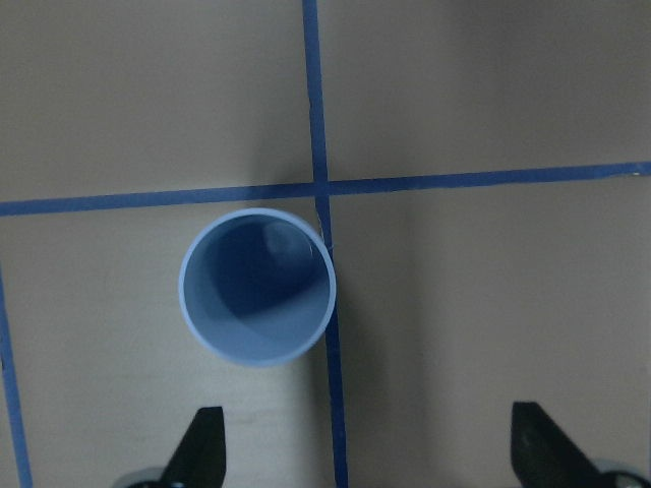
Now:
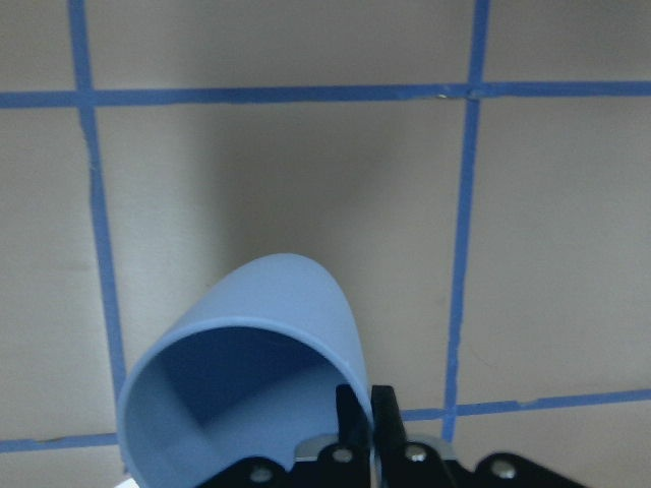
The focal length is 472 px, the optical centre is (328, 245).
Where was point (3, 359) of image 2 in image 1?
[233, 420]
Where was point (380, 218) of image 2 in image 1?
[578, 286]
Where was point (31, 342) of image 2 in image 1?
[258, 404]
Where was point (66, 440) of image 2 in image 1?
out of view
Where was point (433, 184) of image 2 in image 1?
[628, 253]
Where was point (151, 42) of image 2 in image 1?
[379, 140]
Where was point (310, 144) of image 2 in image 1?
[514, 221]
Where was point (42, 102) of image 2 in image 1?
[286, 194]
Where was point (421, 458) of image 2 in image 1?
on the gripper
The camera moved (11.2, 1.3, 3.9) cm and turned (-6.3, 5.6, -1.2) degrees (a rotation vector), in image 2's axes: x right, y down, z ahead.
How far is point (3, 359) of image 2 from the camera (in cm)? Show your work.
Match in image 1: (233, 420)
Lens distortion: small
Corrected for the turn = (233, 420) rotated by (6.3, -5.6, 1.2) degrees = (185, 364)
Shift in x = 185 - 3 = 182 px
Pixels from centre = 185 - 328 = -143 px
Depth = (focal length * move right - pixels from centre * move ahead) / shift = (472 * 11.2 - (-143) * 3.9) / 182 = (5286.4 - (-557.7)) / 182 = 5844.1 / 182 = 32.1 cm
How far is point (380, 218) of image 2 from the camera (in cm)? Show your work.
Match in image 1: (578, 286)
Lens distortion: small
Corrected for the turn = (578, 286) rotated by (6.3, -5.6, 1.2) degrees = (520, 238)
Shift in x = 520 - 380 = 140 px
Pixels from centre = 520 - 328 = 192 px
Depth = (focal length * move right - pixels from centre * move ahead) / shift = (472 * 11.2 - 192 * 3.9) / 140 = (5286.4 - 748.8) / 140 = 4537.6 / 140 = 32.4 cm
